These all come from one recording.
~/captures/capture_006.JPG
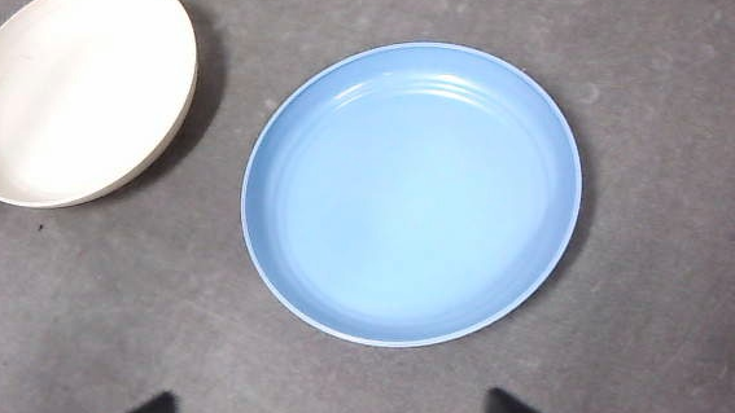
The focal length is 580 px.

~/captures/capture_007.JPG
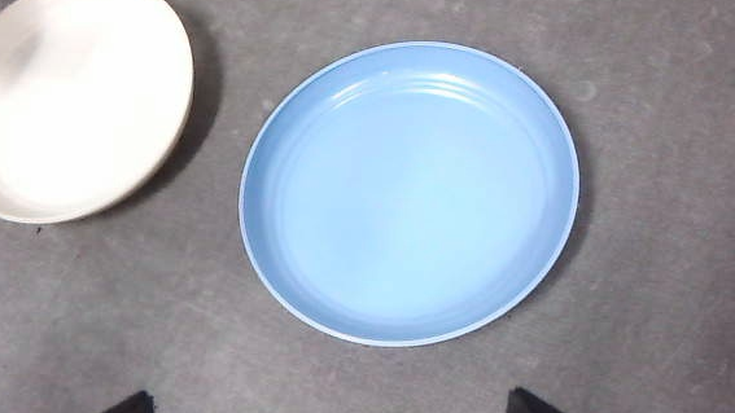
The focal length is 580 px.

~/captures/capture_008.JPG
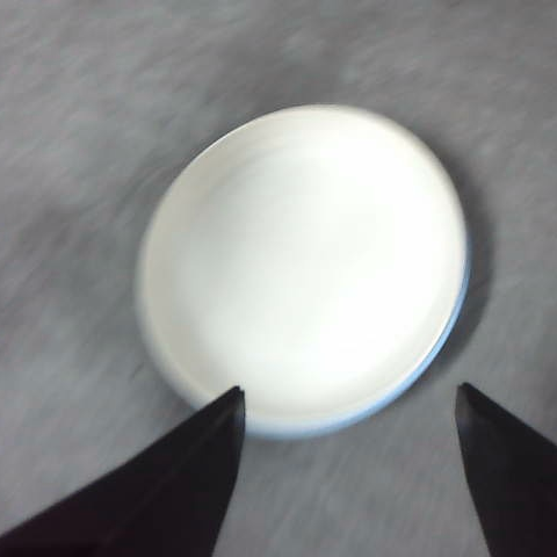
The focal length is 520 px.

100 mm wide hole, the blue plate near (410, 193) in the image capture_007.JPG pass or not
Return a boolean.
False

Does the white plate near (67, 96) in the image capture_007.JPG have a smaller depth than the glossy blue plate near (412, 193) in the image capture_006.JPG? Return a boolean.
False

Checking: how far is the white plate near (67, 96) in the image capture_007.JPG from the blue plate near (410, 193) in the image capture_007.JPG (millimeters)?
Approx. 277 mm

